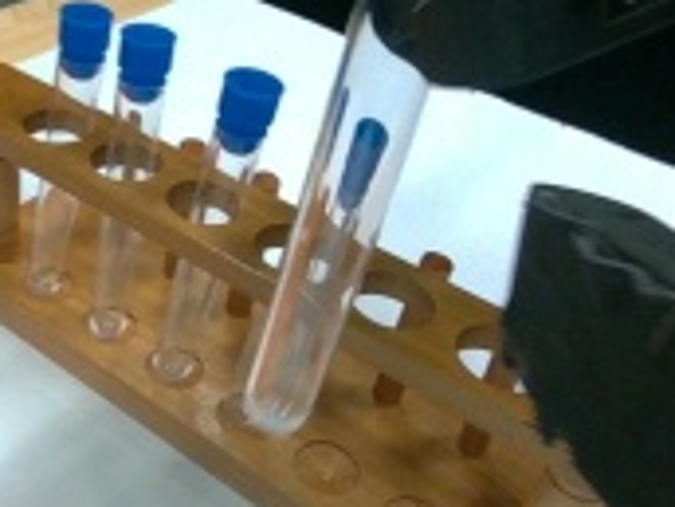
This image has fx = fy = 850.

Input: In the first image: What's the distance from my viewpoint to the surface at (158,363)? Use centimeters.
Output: 28
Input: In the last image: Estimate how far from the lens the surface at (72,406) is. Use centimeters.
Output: 28
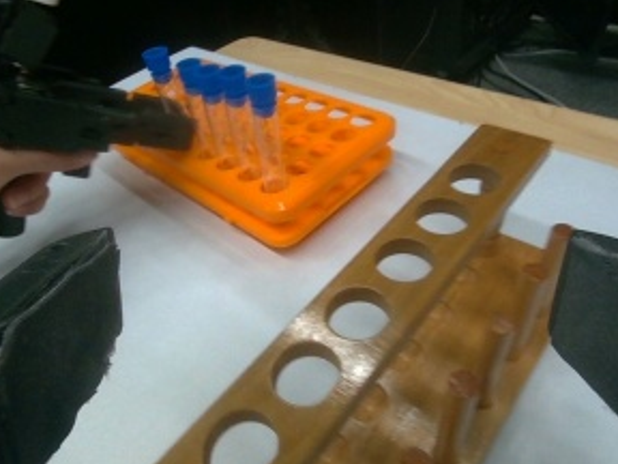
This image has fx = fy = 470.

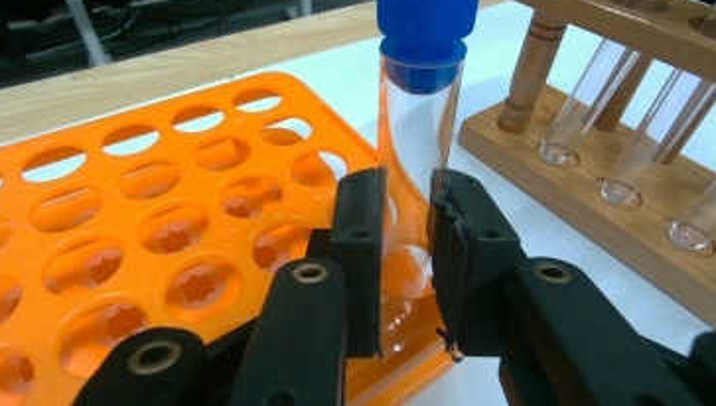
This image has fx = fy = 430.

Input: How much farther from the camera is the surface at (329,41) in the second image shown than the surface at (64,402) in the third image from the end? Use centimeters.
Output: 139
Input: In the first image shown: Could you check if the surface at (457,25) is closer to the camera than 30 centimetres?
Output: Yes
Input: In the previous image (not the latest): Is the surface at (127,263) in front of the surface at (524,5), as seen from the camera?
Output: Yes
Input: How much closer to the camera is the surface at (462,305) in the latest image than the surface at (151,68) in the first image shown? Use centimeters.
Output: 16
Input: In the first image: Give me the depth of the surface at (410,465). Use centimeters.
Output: 28
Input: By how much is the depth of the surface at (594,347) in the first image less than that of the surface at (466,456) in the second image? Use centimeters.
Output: 10
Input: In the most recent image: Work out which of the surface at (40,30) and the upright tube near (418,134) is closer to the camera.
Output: upright tube near (418,134)
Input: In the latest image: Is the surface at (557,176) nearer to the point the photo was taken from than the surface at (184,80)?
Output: Yes
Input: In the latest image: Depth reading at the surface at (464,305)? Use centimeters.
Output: 8
